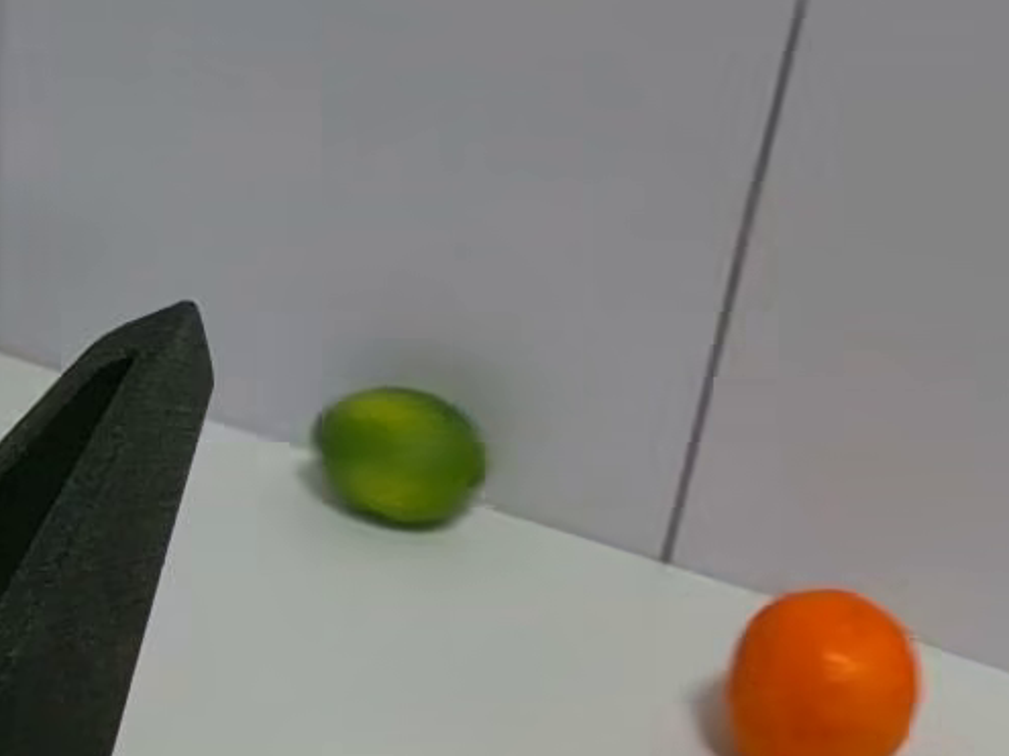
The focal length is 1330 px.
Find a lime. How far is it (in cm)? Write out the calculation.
Pixel: (396, 437)
Endpoints: (321, 456), (484, 456)
Size in pixels = 484 − 321 = 163 px
Real size ≈ 8.0 cm
Depth = focal length × real size / size in pixels = 1330 × 8.0 / 163 = 65.3 cm
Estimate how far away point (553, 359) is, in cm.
66.6
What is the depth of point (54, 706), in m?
0.086
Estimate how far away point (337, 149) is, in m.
0.662
